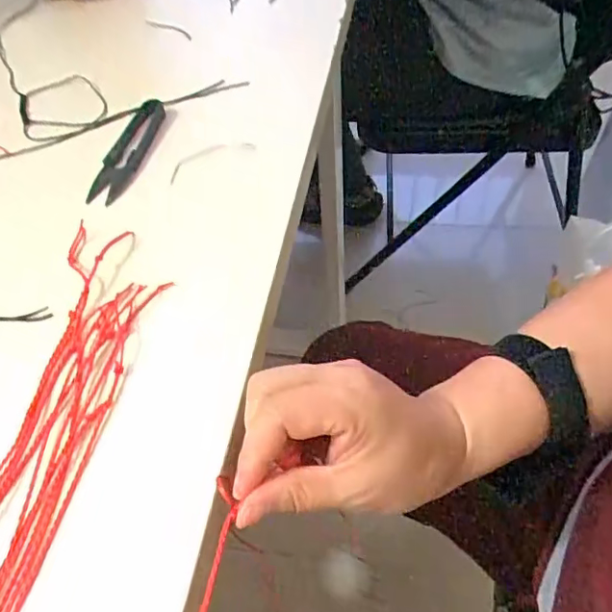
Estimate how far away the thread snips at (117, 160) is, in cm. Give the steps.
Opposite edges: (155, 99), (89, 203)
Real size ≈ 8.7 cm
Size in the image = √((155 - 89)² + (203 - 99)²) = 123 px
Focal length ≈ 560 px
Distance = focal length · real size / size in the image = 560 · 8.7 / 123 = 39.6 cm
